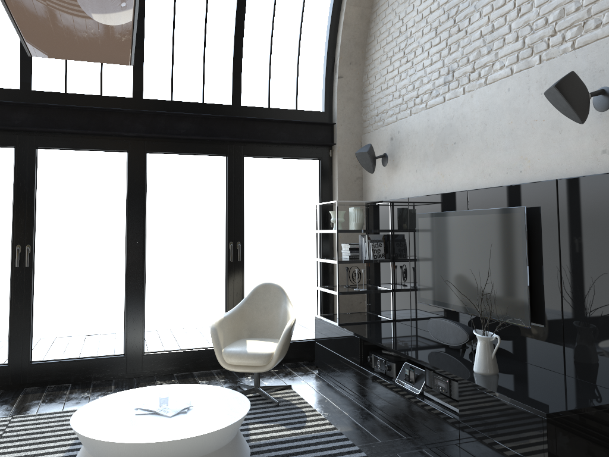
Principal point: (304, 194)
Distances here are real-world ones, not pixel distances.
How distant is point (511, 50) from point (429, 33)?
1.16 metres

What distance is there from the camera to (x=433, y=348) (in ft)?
12.7

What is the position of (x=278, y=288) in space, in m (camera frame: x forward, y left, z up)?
(4.98, 0.25, -0.89)

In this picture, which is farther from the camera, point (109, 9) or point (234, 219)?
point (234, 219)

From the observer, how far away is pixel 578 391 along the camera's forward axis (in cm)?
280

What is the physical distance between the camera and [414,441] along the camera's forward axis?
3.54 m

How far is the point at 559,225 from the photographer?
3183 mm

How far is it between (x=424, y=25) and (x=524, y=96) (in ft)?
5.05

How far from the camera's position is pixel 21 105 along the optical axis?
4.95 m

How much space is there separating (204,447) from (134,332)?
2488mm

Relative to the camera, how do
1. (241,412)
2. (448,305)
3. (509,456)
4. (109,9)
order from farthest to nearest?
(448,305) → (241,412) → (509,456) → (109,9)

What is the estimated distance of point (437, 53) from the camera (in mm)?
4611

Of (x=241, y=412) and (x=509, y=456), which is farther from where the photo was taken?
(x=241, y=412)

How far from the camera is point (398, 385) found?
12.5 ft

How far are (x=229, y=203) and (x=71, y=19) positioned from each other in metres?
5.11

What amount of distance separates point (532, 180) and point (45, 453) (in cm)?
364

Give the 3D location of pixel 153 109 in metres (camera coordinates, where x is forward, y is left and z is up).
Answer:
(5.38, 1.54, 0.86)

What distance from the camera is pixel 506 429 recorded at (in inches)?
107

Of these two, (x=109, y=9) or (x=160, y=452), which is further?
(x=160, y=452)

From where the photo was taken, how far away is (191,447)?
290 cm

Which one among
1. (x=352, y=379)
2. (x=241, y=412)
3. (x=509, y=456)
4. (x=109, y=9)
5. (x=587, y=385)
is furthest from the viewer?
(x=352, y=379)

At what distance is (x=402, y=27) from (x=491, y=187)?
7.10 feet

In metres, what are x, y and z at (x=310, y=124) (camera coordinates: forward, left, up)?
(5.91, -0.06, 0.78)
